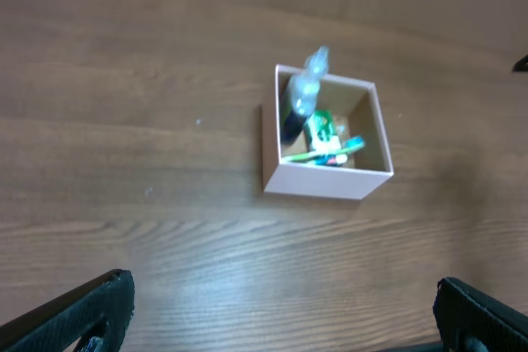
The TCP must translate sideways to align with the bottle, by 2 centimetres to the right.
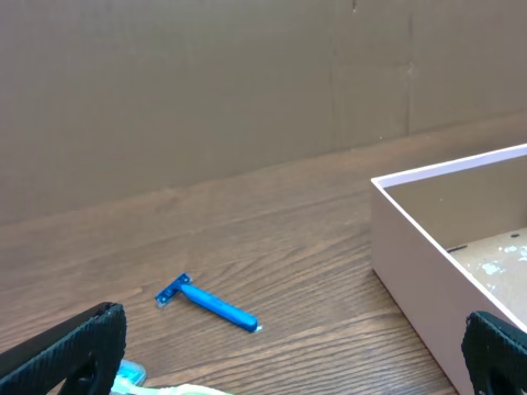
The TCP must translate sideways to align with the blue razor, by 8 centimetres to the left.
